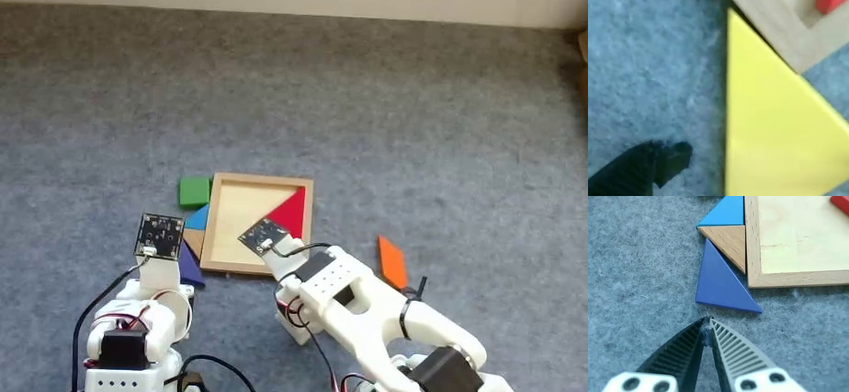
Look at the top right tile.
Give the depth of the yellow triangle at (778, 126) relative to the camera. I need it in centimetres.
That's 9.3 centimetres.
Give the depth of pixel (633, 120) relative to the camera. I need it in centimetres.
That's 10.2 centimetres.
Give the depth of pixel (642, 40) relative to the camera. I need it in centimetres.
That's 8.6 centimetres.
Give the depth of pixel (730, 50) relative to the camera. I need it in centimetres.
That's 8.2 centimetres.
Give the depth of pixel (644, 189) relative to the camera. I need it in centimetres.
That's 8.8 centimetres.
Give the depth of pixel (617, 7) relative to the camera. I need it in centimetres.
That's 8.1 centimetres.
